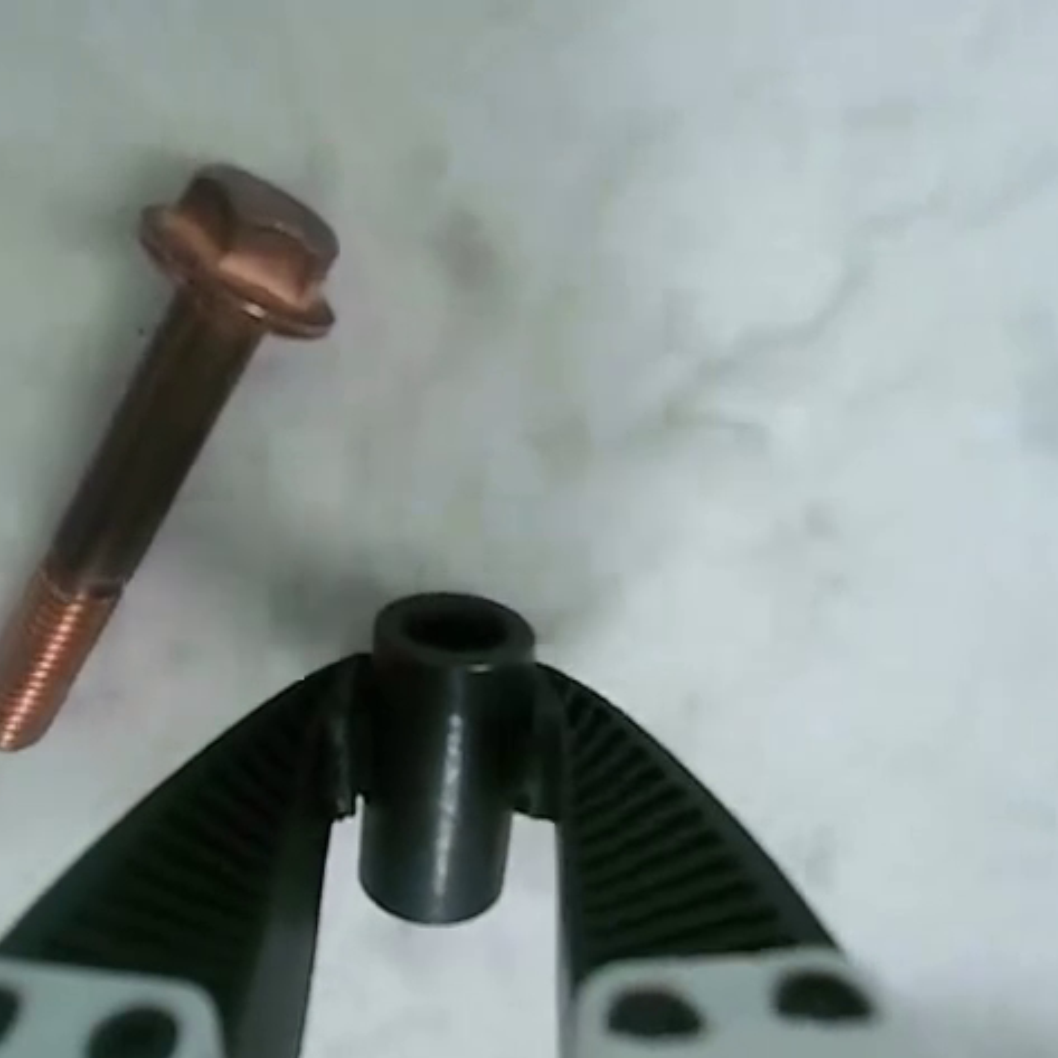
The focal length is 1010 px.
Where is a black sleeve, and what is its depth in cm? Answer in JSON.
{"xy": [448, 772], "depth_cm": 11.8}
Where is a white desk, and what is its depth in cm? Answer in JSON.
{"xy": [851, 336], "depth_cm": 11.2}
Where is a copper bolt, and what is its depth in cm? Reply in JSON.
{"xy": [159, 448], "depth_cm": 10.9}
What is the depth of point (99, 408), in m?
0.113
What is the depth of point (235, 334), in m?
0.103
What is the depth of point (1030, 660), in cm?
12.9
